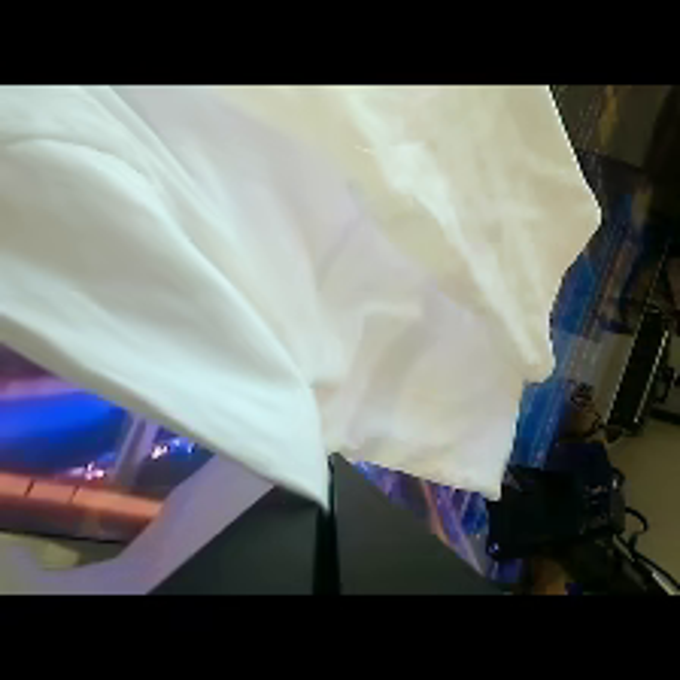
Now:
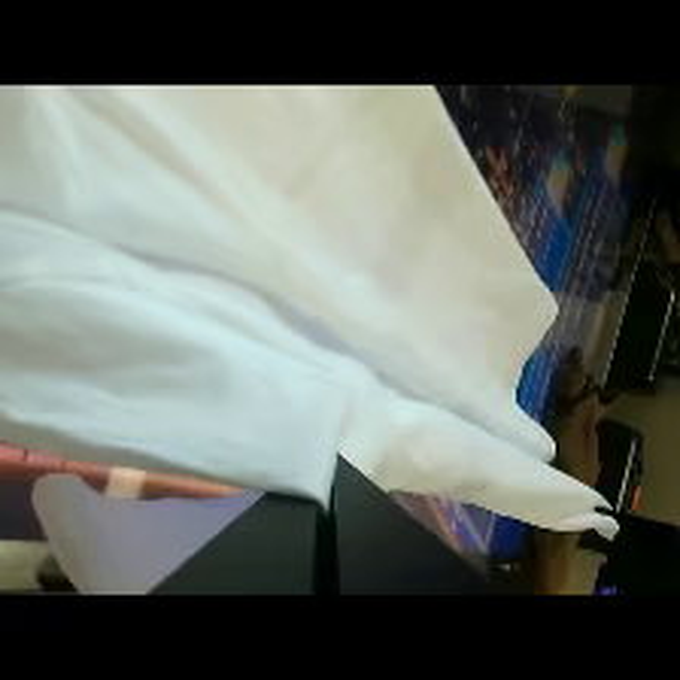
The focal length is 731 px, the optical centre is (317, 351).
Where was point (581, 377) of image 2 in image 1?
[591, 415]
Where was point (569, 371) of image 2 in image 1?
[580, 407]
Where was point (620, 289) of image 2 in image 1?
[631, 329]
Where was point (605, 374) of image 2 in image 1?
[608, 413]
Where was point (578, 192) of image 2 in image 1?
[604, 229]
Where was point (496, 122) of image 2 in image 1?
hidden
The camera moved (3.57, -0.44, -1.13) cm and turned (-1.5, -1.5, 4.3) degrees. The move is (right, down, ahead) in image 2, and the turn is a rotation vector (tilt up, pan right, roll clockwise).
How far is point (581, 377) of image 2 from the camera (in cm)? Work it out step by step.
Same point in image 1: (591, 415)
Lens distortion: small
Corrected for the turn = (591, 415) rotated by (1.5, 1.5, -4.3) degrees = (616, 375)
Shift in x = 616 - 581 = 35 px
Pixels from centre = 616 - 317 = 299 px
Depth = (focal length * move right - pixels from centre * move ahead) / shift = (731 * 3.57 - 299 * (-1.13)) / 35 = (2609.67 - (-337.87)) / 35 = 2947.54 / 35 = 84.2 cm
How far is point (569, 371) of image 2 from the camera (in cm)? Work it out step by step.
Same point in image 1: (580, 407)
Lens distortion: small
Corrected for the turn = (580, 407) rotated by (1.5, 1.5, -4.3) degrees = (604, 368)
Shift in x = 604 - 569 = 35 px
Pixels from centre = 604 - 317 = 287 px
Depth = (focal length * move right - pixels from centre * move ahead) / shift = (731 * 3.57 - 287 * (-1.13)) / 35 = (2609.67 - (-324.31)) / 35 = 2933.98 / 35 = 83.8 cm
